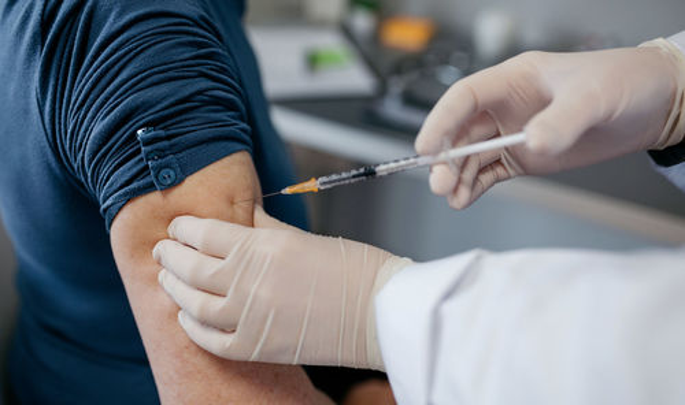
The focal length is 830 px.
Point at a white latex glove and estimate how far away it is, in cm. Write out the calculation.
Location: (274, 292)
Edge pixels: (156, 259), (373, 314)
Size in pixels = sqrt((373 - 156)^2 + (314 - 259)^2) = 224 px
True size: about 14.5 cm
Distance from the camera = focal length * true size / size in pixels = 830 * 14.5 / 224 = 53.7 cm
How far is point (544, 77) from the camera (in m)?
0.581
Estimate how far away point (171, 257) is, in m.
0.532
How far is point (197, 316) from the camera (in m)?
0.531
